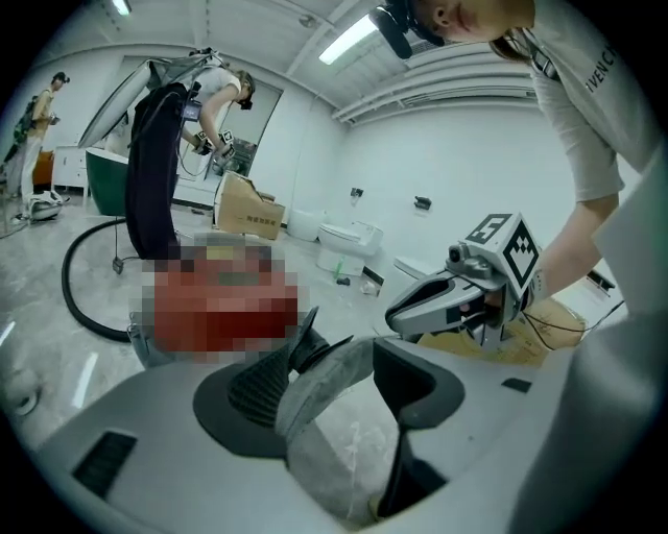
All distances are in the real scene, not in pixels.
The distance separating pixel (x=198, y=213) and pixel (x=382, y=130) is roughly 10 feet.
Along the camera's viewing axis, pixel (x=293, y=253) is 6 feet out.
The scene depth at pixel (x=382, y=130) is 7 feet.
